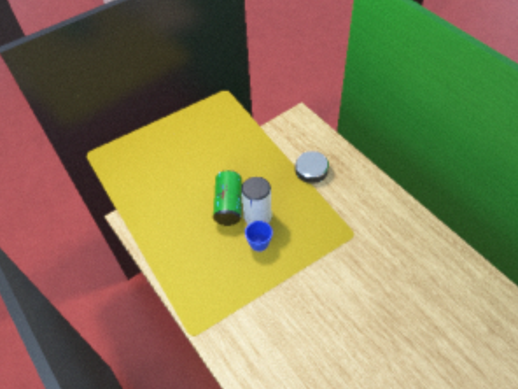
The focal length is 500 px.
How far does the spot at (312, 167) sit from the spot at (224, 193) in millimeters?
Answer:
235
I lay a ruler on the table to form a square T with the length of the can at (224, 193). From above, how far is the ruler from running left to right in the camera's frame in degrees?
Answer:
3
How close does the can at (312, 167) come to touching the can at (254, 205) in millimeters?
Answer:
118
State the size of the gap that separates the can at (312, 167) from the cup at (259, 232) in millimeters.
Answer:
175
